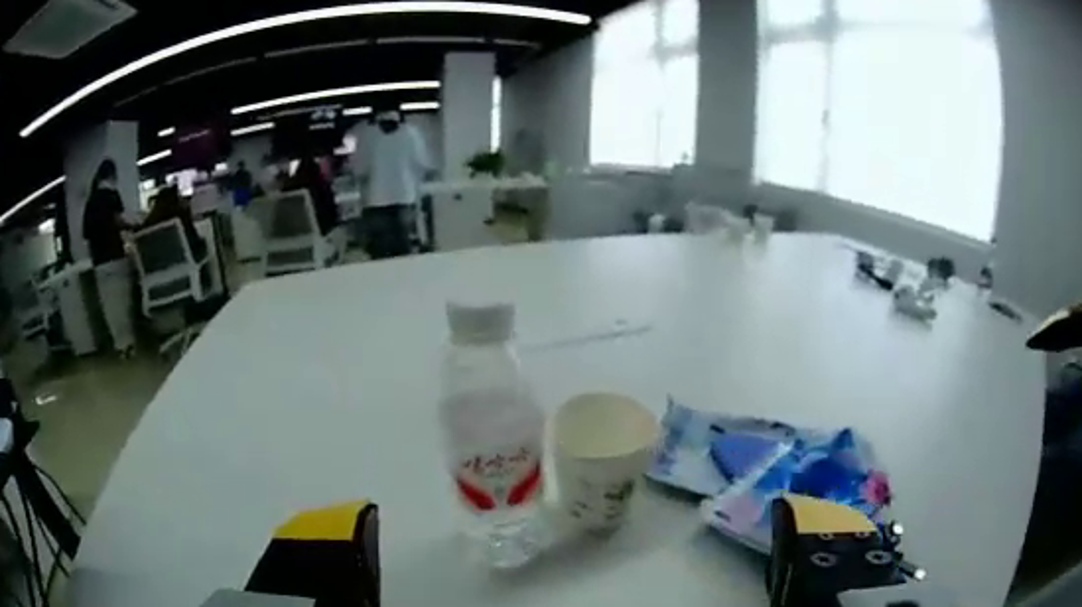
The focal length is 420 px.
Is the paper cup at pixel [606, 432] under 3.1 centimetres across?
Answer: No
How should the paper cup at pixel [606, 432] be displaced, using the camera's left/right, up/down and forward/back directions, so that it sits where the bottle at pixel [491, 414] is? (in centimetres)
Answer: Left: 6.1 centimetres, up: 2.6 centimetres, back: 7.1 centimetres
